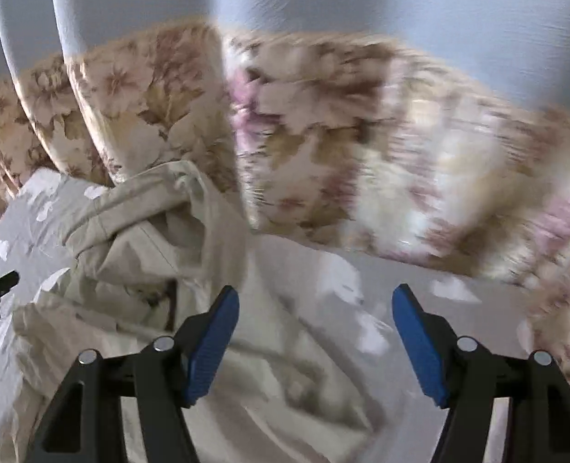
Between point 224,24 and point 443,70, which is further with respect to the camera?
point 224,24

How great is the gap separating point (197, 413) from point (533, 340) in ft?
1.462

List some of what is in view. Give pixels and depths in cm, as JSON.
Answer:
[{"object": "jacket", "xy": [139, 260], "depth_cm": 25.8}]

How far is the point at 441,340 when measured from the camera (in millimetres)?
72

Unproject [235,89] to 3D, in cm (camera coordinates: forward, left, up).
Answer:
(27.3, 5.6, 15.1)

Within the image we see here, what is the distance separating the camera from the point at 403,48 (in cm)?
22.1

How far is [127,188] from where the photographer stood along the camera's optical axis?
266mm

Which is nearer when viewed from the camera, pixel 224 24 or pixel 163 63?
pixel 224 24

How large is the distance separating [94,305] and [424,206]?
0.434m

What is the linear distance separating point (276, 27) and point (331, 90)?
10.1 cm

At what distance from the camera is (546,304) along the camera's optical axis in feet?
1.043

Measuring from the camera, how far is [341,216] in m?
0.487

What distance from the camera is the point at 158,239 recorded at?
0.265 metres

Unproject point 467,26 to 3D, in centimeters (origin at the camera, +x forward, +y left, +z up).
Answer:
(15.2, -14.9, 17.1)

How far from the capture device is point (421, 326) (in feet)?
0.265

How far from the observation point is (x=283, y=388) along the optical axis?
23.9 centimetres

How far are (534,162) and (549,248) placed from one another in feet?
0.401
